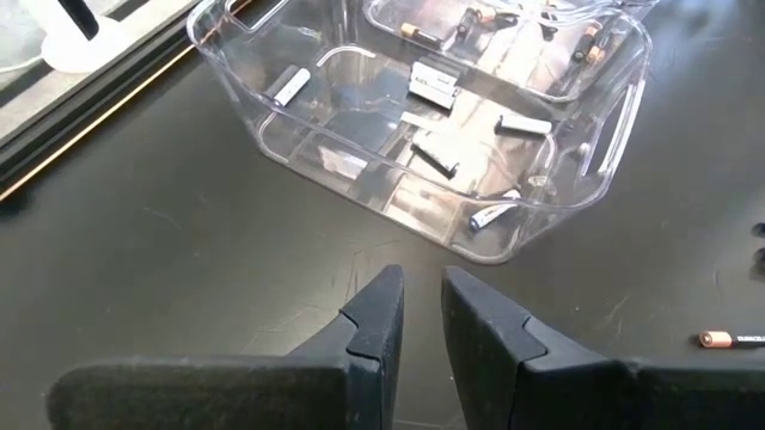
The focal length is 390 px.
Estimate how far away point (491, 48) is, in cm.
36.9
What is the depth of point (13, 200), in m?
0.28
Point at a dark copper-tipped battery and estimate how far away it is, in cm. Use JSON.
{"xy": [715, 339], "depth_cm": 24.6}
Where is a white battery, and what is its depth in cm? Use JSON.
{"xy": [295, 84], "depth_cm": 32.8}
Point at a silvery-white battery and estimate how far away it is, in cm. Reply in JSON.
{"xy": [510, 121], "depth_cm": 32.2}
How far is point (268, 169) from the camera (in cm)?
30.2
